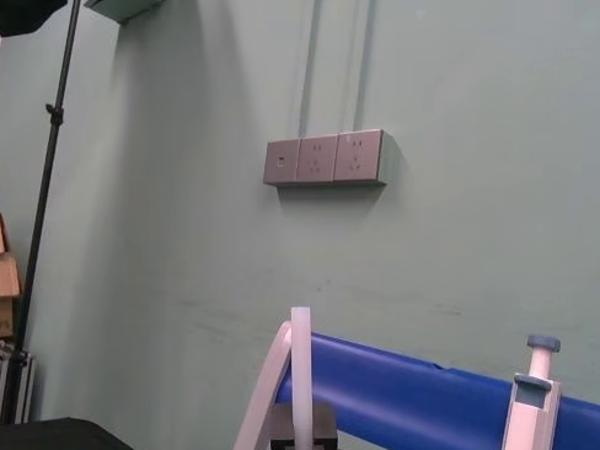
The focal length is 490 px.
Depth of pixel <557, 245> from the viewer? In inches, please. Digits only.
25.9

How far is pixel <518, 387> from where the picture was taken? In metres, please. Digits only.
0.289

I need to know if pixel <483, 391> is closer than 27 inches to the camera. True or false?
True.

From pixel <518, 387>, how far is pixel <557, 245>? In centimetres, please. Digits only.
43.2

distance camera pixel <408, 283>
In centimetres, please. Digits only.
78.3

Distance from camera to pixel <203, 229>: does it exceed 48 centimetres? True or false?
True.

